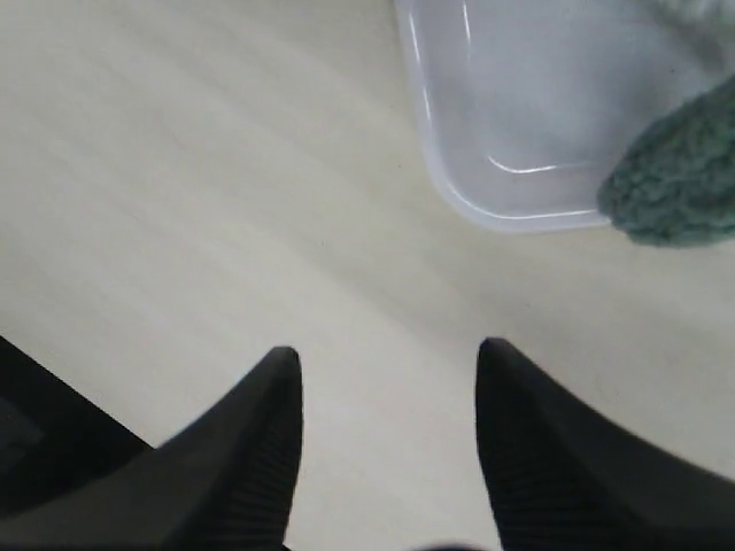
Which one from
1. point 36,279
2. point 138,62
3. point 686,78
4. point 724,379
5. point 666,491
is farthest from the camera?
point 36,279

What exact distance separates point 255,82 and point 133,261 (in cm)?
11.3

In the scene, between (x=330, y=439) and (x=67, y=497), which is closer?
(x=67, y=497)

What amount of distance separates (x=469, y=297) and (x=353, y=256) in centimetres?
5.0

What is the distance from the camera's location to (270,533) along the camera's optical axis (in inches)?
3.59

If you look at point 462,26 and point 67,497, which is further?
point 462,26

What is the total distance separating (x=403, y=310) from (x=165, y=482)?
170 millimetres

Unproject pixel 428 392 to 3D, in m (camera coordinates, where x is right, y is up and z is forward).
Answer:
(0.026, -0.059, 0.240)

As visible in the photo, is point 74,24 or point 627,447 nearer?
point 627,447

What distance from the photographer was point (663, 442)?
0.695ft

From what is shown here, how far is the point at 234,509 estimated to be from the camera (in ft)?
0.227

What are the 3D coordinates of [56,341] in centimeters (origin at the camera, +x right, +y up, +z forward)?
(-17.0, -4.9, 31.5)

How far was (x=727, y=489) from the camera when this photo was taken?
0.206ft

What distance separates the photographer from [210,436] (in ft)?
0.260

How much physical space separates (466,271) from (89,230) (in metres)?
0.186

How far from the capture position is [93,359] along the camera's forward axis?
0.310m

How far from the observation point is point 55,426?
34.2 centimetres

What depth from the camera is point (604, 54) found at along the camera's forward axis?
174 millimetres

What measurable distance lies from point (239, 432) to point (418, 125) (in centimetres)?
14.6

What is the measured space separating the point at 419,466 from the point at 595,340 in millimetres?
98

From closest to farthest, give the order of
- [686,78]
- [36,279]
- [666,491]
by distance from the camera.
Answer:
[666,491], [686,78], [36,279]

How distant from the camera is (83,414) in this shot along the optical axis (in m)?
0.329

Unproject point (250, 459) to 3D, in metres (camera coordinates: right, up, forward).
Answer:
(-0.016, -0.028, 0.078)
